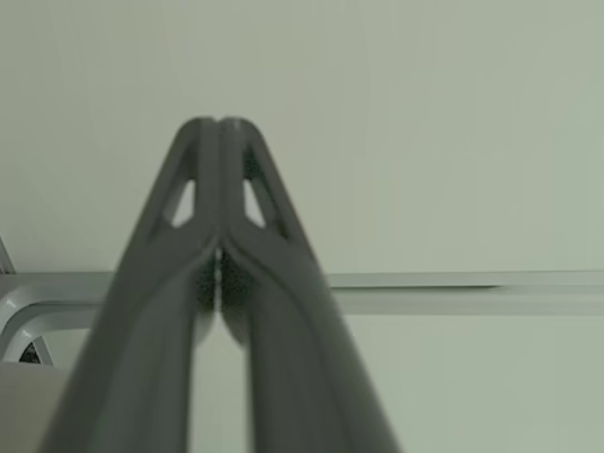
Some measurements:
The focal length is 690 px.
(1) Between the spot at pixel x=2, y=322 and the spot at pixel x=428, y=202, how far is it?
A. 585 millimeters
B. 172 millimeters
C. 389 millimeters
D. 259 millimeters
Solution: A
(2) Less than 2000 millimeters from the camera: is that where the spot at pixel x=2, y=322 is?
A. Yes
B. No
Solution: A
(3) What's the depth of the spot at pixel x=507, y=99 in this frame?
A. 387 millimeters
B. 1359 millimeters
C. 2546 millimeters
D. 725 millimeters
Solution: D
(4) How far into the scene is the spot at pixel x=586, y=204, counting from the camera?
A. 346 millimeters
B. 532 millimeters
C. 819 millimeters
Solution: C
